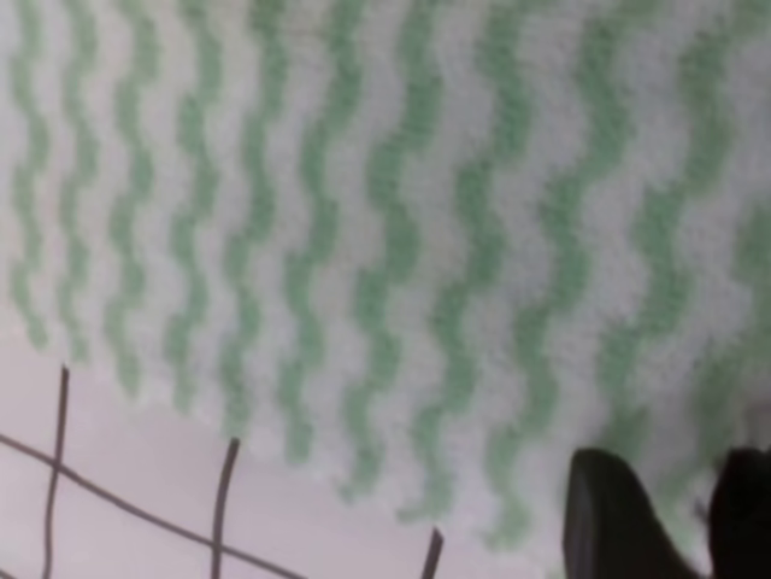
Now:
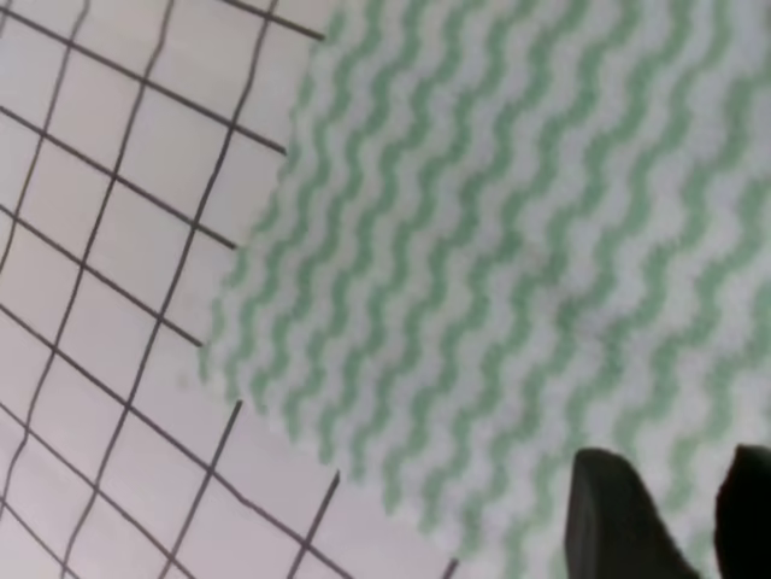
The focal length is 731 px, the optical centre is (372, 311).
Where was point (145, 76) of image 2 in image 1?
out of view
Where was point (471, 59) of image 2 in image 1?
out of view
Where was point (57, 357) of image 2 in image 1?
out of view
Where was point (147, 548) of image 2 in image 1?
out of view
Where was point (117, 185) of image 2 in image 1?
out of view
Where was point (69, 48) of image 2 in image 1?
out of view
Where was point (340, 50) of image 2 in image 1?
out of view
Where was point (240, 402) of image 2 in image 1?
out of view
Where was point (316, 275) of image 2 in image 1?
out of view
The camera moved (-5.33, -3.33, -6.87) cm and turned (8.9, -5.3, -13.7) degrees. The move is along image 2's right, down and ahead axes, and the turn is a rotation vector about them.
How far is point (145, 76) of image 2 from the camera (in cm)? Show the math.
Same point in image 1: out of view, so can't triangulate
Estimated depth ≈ 29.3 cm
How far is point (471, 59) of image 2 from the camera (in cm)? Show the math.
Same point in image 1: out of view, so can't triangulate
Estimated depth ≈ 22.4 cm
